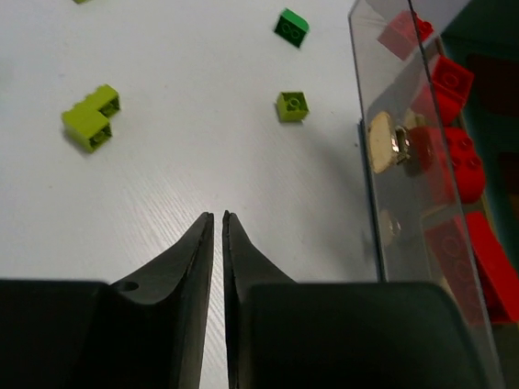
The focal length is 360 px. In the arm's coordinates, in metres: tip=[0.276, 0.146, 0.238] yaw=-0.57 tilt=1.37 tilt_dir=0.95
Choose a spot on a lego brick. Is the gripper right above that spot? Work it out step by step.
Lego brick: at (87, 126)
Spot straight below the gripper: (175, 303)
Gap right in the image ≈ -0.107 m
Gap up in the image ≈ 0.167 m
Image right, in the arm's axes = (cos(yaw), sin(yaw)) = (cos(-0.57), sin(-0.57)) = (0.842, -0.540)
Image up, in the arm's axes = (-sin(yaw), cos(yaw)) = (0.540, 0.842)
Move = gap right * image right + gap up * image up = -0.107 * (0.842, -0.540) + 0.167 * (0.540, 0.842) = (0.000, 0.198) m
Target = tip + move = (0.276, 0.146) + (0.000, 0.198) = (0.276, 0.344) m
Length of the move = sqrt(0.000^2 + 0.198^2) = 0.198 m
Lined up (within 0.02 m)? 0.198 >= 0.02, so no
